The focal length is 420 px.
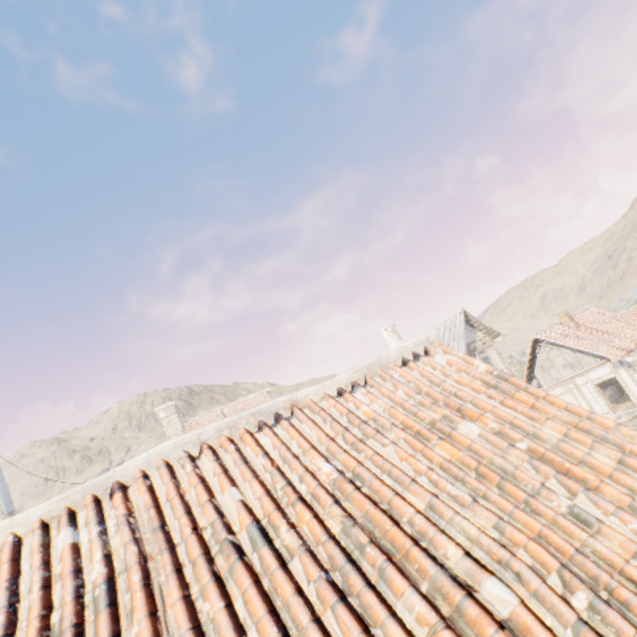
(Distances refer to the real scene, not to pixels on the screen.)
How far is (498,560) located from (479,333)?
94.5 feet

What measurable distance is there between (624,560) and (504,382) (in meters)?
2.11

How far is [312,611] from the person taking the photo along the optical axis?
2.44 meters

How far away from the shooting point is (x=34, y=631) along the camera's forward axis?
2587 mm

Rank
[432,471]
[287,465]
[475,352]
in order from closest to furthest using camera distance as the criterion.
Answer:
[432,471], [287,465], [475,352]

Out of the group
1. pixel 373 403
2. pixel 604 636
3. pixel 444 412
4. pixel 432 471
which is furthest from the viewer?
pixel 373 403

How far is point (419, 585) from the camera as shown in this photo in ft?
8.23

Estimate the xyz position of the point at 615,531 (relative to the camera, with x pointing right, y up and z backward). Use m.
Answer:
(1.93, -1.39, -2.56)

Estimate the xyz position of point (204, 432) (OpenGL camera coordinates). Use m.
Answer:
(-1.06, -1.09, -4.06)

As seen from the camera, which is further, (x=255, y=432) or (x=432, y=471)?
(x=255, y=432)

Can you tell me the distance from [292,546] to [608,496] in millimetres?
2292

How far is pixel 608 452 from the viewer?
3.19 m

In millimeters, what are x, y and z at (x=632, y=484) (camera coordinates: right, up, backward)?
(2317, -1237, -2903)

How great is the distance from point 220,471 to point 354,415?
4.34 ft

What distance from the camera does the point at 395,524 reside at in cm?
288

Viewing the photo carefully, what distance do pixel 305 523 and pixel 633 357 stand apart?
23.4m

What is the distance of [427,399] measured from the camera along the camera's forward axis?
13.6ft

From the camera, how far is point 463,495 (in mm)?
3002

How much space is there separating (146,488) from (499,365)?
2864 cm

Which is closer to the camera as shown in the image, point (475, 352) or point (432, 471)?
point (432, 471)

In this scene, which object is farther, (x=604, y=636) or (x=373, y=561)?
(x=373, y=561)

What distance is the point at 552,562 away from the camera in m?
2.45

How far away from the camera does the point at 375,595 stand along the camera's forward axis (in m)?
2.46
